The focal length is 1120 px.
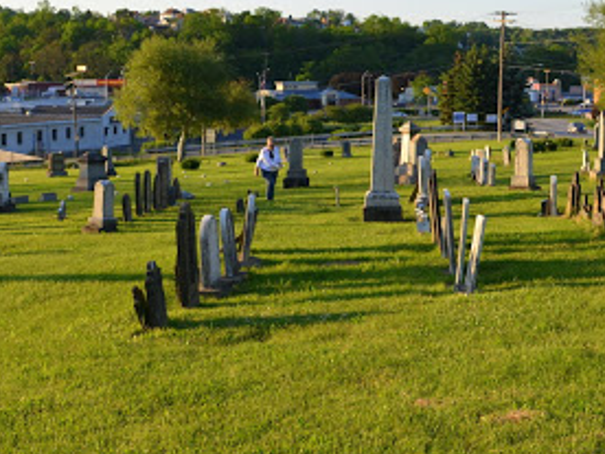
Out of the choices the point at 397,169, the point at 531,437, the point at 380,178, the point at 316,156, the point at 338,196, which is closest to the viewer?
the point at 531,437

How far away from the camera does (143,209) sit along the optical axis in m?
23.0

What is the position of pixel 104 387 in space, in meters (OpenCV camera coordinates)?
(-1.52, 1.23, 8.72)

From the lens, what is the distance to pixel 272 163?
25.4 metres

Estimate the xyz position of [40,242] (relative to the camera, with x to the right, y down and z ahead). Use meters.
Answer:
(-4.26, 0.25, 18.54)

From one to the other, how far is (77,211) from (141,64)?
33.1m

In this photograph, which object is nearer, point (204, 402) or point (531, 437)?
point (531, 437)

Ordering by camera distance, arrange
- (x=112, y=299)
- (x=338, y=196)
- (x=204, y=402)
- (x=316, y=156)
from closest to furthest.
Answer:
(x=204, y=402)
(x=112, y=299)
(x=338, y=196)
(x=316, y=156)

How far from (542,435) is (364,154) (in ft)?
131

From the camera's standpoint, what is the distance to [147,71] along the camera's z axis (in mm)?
56107

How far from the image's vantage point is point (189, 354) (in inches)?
382

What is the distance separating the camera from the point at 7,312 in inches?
479

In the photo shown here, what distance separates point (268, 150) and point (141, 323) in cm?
1488

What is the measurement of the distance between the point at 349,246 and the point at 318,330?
5457 millimetres

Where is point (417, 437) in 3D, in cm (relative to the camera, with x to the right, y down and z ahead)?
(72, 132, 703)

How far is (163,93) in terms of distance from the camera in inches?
2206

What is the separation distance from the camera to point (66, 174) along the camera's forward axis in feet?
128

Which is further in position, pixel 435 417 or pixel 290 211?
pixel 290 211

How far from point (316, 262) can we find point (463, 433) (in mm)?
7414

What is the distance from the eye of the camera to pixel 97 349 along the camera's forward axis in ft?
32.9

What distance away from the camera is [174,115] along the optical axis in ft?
185

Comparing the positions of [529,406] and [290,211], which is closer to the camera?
[529,406]

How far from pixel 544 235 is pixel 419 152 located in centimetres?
1355
